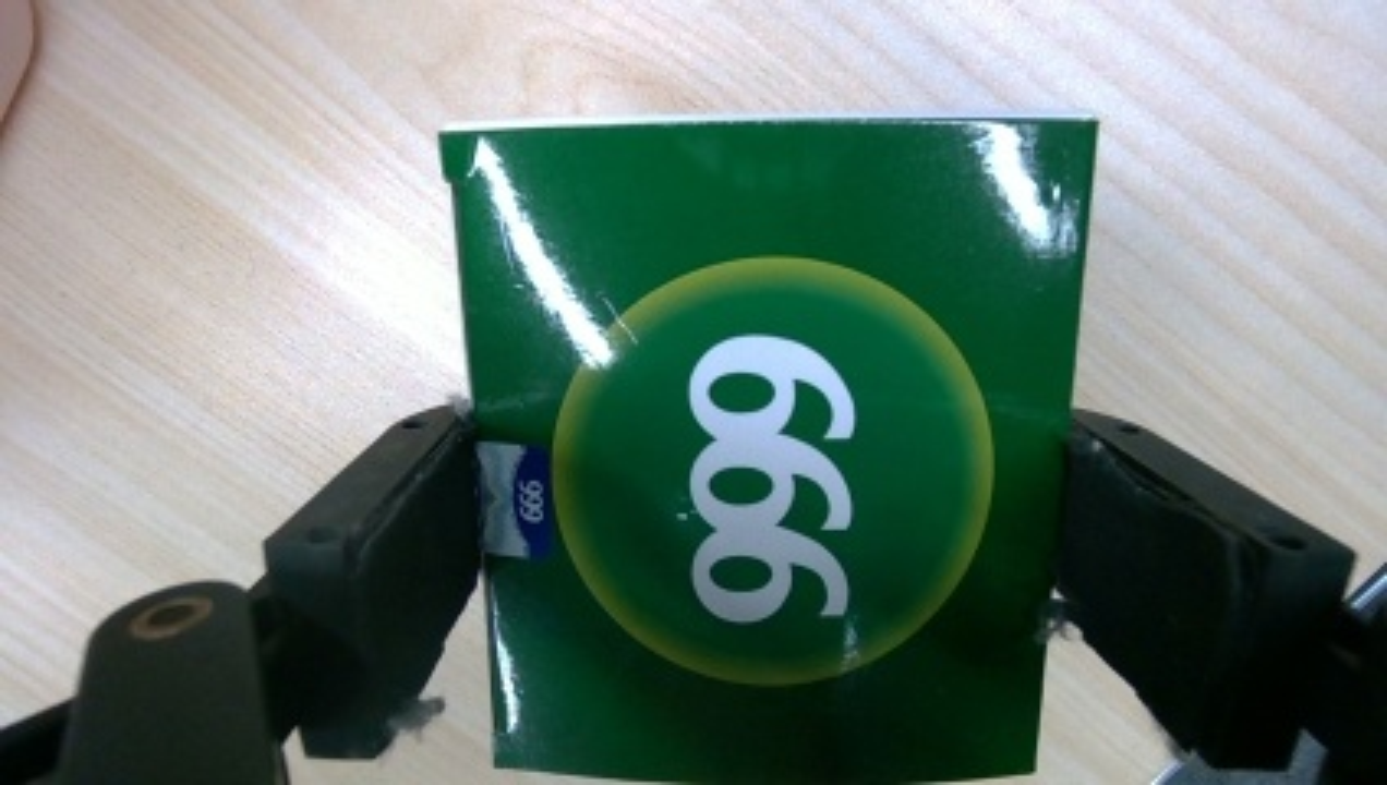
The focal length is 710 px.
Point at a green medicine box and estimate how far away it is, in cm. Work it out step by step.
Position in the image: (773, 292)
Edge pixels: (482, 449), (1061, 449)
Apparent size = 1061 - 482 = 579 px
True size: about 6.4 cm
Depth = focal length * true size / apparent size = 710 * 6.4 / 579 = 7.8 cm
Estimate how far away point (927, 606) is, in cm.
8.1
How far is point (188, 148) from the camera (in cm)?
15.7
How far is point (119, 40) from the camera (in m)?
0.153
